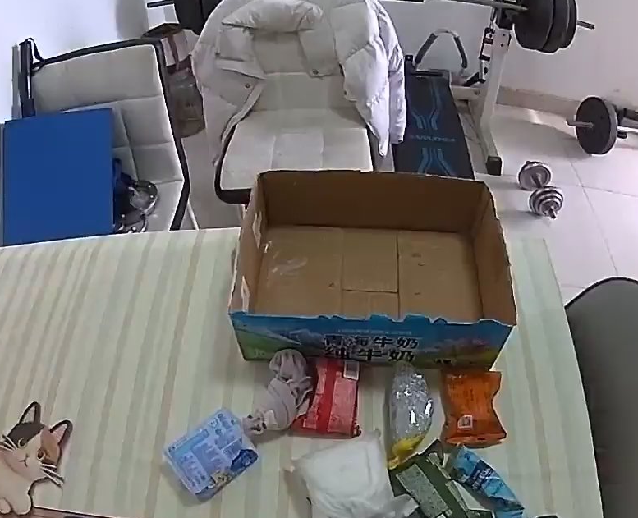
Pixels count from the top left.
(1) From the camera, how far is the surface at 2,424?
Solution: 57.0 centimetres
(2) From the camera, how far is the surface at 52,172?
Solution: 108.8 centimetres
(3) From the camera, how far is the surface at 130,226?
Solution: 119.6 centimetres
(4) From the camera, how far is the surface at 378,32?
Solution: 132.3 centimetres
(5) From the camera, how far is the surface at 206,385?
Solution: 60.6 centimetres
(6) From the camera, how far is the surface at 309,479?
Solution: 48.8 centimetres
